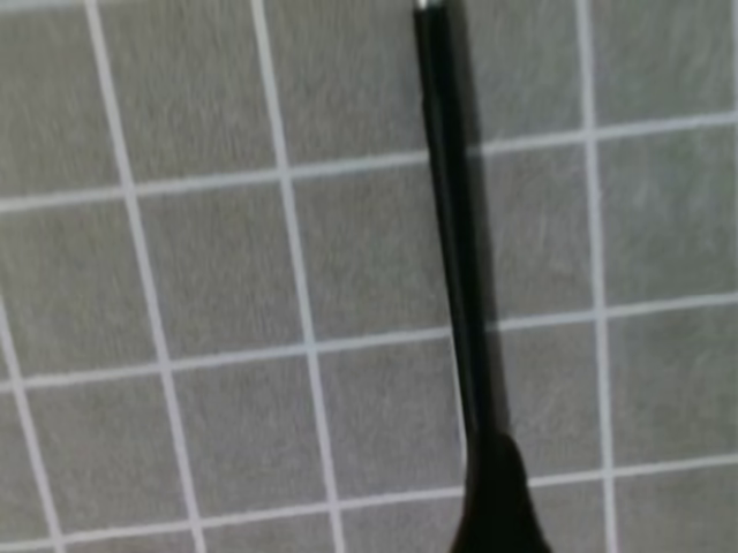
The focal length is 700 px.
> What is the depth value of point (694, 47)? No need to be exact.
19 centimeters
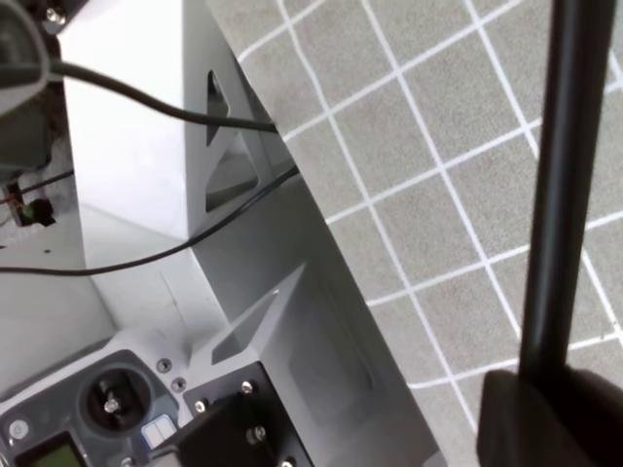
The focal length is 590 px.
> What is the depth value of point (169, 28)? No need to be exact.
35 centimeters
